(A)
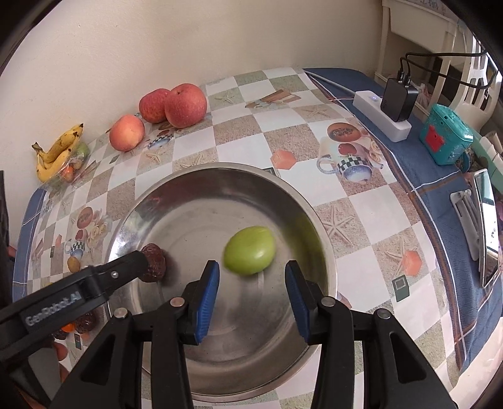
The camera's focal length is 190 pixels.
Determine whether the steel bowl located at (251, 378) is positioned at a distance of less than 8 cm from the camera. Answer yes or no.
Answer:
no
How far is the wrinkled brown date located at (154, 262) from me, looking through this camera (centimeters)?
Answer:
about 17.1 cm
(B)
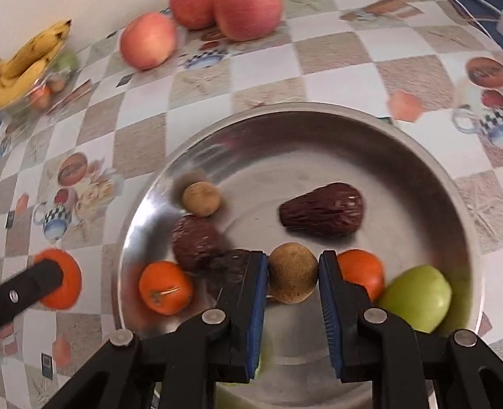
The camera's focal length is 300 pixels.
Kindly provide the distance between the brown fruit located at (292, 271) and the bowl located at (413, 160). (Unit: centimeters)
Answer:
about 11.2 cm
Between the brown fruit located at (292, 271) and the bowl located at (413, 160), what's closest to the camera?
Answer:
the brown fruit
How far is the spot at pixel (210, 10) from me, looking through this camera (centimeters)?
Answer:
about 31.0 cm
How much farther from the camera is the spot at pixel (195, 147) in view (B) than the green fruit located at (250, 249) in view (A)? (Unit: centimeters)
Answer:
5.1 cm
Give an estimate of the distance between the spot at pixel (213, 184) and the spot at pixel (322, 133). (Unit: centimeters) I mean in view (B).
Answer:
about 9.1 cm
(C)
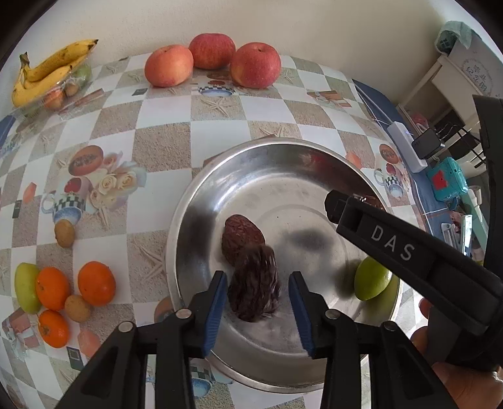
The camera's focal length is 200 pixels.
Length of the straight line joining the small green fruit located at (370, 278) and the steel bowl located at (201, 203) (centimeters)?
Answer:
about 17.1 cm
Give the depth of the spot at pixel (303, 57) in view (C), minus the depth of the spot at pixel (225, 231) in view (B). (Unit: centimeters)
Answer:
14.7 cm
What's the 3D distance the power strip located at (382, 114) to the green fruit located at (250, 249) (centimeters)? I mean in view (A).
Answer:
about 29.5 cm
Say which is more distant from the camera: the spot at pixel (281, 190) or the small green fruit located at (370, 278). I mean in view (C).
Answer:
the spot at pixel (281, 190)
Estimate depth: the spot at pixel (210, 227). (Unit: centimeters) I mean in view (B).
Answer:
about 19.8 cm
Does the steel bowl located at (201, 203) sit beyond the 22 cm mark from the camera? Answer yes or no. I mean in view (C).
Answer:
no
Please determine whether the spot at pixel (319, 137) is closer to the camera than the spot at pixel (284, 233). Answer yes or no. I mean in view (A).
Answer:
no
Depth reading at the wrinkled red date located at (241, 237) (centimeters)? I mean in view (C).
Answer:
about 14.8 cm
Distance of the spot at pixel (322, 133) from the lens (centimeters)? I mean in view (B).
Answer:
about 20.7 cm
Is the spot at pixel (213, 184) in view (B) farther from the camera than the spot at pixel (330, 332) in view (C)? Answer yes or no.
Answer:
yes
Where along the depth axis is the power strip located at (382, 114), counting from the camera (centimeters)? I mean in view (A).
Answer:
about 22.7 cm
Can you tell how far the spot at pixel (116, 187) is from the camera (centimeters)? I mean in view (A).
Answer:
about 25.9 cm
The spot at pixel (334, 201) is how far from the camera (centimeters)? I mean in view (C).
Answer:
about 14.3 cm
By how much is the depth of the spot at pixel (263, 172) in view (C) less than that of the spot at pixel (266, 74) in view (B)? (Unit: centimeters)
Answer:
6.1 cm
